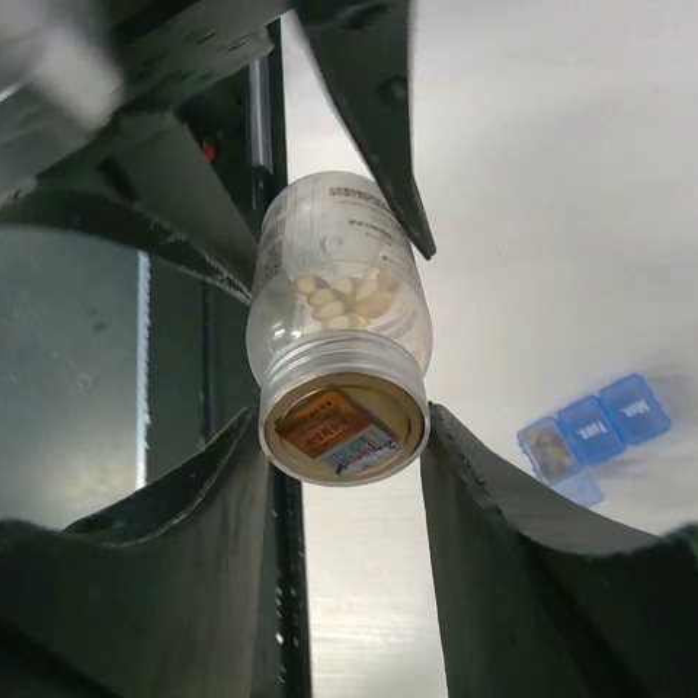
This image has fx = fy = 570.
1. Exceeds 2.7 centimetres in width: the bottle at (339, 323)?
Yes.
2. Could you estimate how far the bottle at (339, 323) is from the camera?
5.4 inches.
